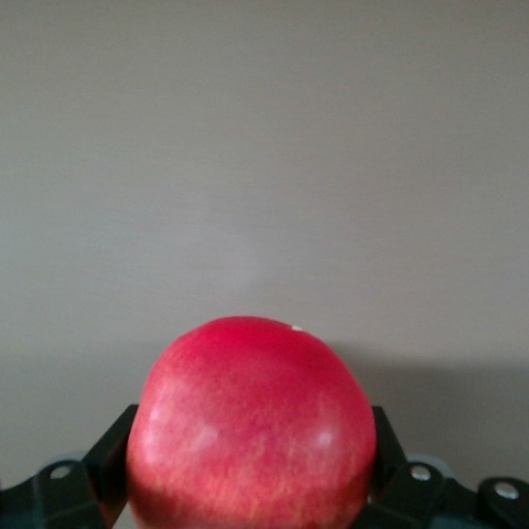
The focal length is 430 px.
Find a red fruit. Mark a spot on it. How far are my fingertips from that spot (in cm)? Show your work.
Where the fingertips would meet: pixel (259, 421), depth ≈ 16.4 cm
Red fruit: pixel (254, 432), depth ≈ 10.5 cm
Ahead = object depth − fingertip depth = 10.5 − 16.4 = -5.9 cm
Right of the fingertips ≈ 0.3 cm
Down from the fingertips ≈ -1.9 cm
Distance = √(ahead² + right² + down²) = √((-5.9)² + 0.3² + (-1.9)²) = 6.2 cm
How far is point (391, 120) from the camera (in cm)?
23.1
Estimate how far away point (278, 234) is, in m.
0.230
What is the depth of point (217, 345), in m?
0.121
